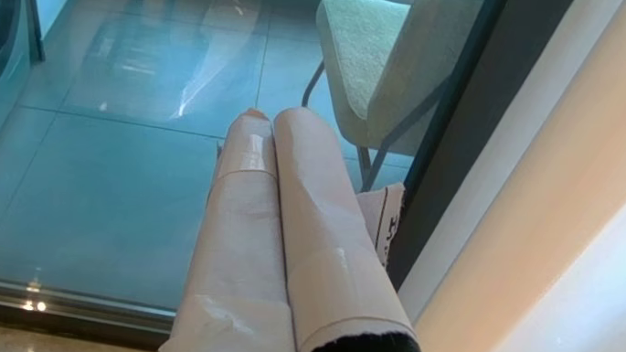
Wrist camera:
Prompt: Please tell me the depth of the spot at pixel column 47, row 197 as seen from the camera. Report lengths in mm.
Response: 1004 mm.

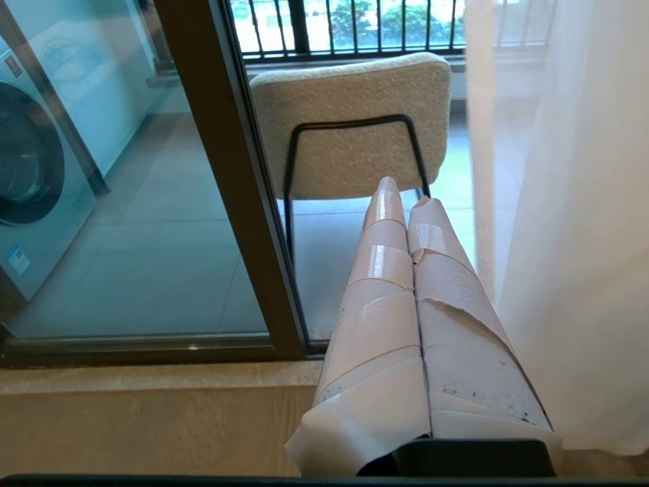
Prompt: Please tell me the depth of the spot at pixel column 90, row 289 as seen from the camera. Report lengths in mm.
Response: 1241 mm.

